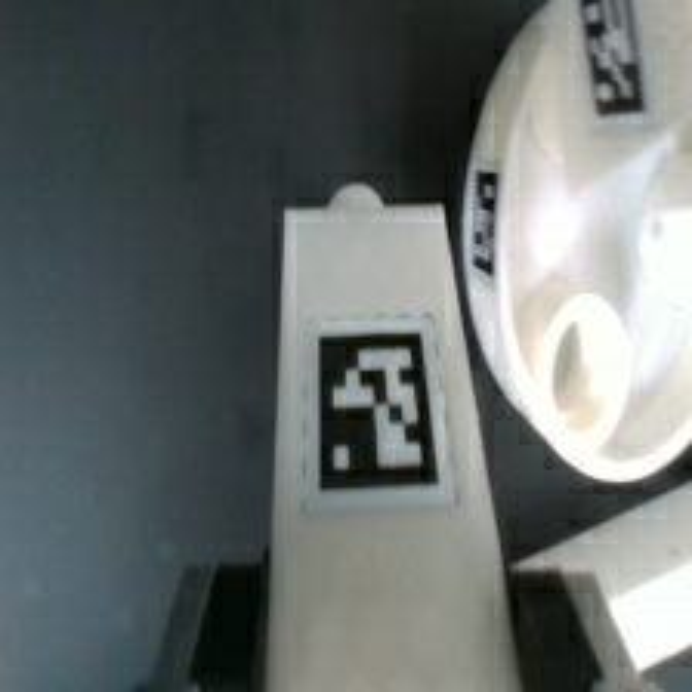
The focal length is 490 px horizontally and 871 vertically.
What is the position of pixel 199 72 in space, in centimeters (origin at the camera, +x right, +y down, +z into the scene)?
(-5.3, -5.2, 17.0)

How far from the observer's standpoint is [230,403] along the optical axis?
0.185 meters

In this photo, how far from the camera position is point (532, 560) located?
0.686 feet

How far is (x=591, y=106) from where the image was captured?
137 mm

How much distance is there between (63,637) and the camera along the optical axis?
18.7 centimetres

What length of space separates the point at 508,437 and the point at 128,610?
0.156 metres

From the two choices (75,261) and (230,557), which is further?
(230,557)

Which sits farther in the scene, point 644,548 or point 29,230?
point 644,548

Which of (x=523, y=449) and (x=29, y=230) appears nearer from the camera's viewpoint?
(x=29, y=230)

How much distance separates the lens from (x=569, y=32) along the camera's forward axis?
13.8cm

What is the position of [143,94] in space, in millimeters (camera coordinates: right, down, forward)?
(-71, -48, 168)

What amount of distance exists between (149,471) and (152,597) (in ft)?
0.096

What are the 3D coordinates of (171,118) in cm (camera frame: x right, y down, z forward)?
(-6.3, -4.3, 17.1)

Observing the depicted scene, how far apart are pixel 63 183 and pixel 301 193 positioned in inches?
3.20

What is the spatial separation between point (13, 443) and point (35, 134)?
63 mm

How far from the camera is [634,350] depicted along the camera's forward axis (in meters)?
0.196

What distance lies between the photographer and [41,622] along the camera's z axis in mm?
185

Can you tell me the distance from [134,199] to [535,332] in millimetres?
145

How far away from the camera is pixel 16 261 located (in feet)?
0.554

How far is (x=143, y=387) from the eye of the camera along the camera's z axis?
18.0 centimetres

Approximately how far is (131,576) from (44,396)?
1.92 inches
